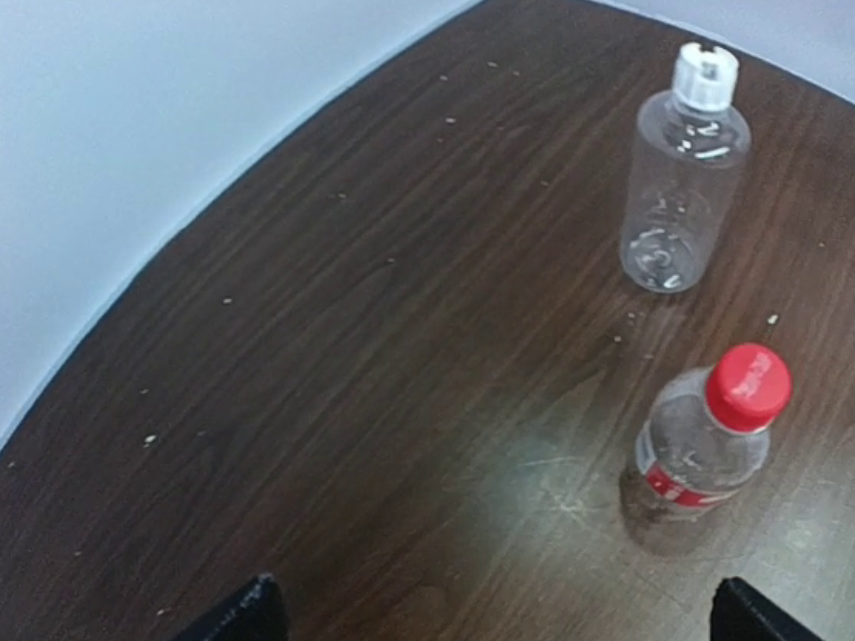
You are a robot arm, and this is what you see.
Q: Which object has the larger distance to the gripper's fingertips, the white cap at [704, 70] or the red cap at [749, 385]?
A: the white cap
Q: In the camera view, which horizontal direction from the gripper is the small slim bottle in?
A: right
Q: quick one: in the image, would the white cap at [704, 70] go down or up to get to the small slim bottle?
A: down
